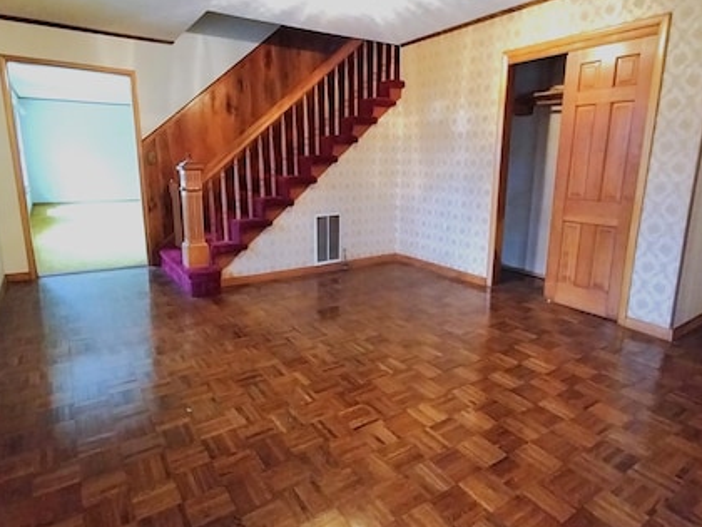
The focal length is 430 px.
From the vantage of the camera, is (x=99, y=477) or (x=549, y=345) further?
(x=549, y=345)

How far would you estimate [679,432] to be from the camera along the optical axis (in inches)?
83.4

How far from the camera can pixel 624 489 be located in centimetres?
177

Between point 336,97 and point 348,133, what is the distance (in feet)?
1.34

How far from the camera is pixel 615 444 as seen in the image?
2021 millimetres

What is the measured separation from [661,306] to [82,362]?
12.3 feet

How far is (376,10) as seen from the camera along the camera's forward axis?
3.44 metres

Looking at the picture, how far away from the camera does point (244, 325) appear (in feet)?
10.4

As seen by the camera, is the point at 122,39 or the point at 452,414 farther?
the point at 122,39

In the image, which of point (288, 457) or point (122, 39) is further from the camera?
point (122, 39)

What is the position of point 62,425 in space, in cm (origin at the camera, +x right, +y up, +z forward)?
(-135, -74, 198)

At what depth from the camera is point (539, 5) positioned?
3.32m

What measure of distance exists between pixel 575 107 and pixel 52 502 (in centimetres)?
391

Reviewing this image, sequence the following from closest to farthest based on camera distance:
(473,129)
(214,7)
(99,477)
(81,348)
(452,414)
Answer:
(99,477), (452,414), (81,348), (214,7), (473,129)

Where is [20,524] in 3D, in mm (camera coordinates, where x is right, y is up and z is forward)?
(-1134, -884, 1477)

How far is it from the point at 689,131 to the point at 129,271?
4.82 meters

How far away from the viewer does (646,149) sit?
2.93 m

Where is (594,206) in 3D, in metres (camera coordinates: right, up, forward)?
(1.81, 0.45, 3.32)

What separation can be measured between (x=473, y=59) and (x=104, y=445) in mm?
3999

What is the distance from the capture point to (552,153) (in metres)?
4.18

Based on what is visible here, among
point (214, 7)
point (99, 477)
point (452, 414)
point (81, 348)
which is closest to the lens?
point (99, 477)

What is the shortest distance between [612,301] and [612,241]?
0.45m

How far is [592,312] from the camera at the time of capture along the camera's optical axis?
3469mm
